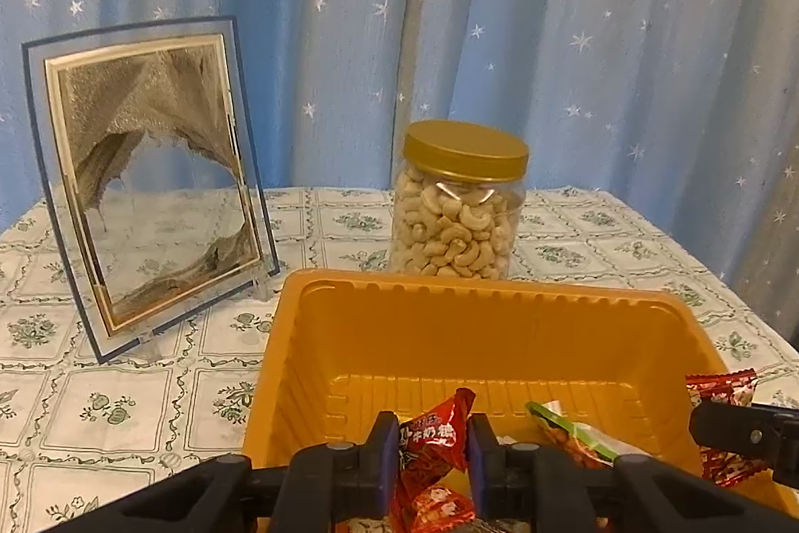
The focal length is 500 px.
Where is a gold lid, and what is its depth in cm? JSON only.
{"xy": [449, 148], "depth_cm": 33.4}
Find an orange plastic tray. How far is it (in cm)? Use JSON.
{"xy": [360, 345], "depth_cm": 31.9}
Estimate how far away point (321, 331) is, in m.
0.306
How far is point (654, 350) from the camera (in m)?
0.332
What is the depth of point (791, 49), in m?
0.619
